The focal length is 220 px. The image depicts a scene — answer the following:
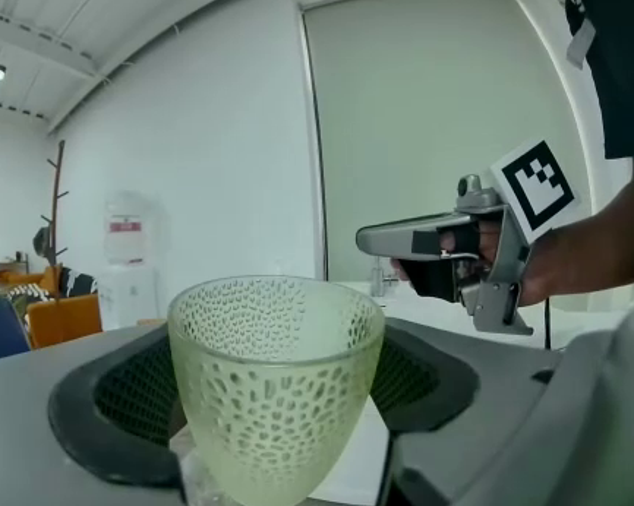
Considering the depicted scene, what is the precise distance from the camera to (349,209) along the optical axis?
3.522ft

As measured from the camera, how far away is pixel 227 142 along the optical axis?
3.289 feet

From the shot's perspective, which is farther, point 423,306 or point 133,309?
point 133,309

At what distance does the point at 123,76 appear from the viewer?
1151 millimetres

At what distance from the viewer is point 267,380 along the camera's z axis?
0.238ft

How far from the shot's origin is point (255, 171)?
3.243ft

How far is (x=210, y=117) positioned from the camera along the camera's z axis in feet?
3.308

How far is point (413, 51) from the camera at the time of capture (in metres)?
0.887

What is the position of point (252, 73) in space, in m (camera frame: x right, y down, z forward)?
(-0.322, -0.985, 0.931)

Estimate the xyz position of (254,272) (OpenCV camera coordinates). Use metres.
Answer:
(-0.299, 0.101, 1.042)

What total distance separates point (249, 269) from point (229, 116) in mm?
844

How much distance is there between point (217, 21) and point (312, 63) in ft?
2.791

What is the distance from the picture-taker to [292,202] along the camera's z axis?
0.968 m

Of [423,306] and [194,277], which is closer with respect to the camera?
[423,306]

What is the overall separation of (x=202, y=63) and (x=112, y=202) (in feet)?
3.594

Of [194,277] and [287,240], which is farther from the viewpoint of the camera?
[194,277]

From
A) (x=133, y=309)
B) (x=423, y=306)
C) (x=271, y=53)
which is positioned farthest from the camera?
(x=133, y=309)

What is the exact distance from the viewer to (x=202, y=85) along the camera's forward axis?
3.271ft

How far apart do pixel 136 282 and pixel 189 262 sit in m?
0.375

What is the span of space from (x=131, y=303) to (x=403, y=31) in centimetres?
226.3

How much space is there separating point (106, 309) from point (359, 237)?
1564 millimetres

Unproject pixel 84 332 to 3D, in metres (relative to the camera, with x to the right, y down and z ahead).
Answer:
(-1.779, 0.750, 1.165)

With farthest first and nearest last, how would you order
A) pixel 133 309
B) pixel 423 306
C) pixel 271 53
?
pixel 133 309, pixel 271 53, pixel 423 306
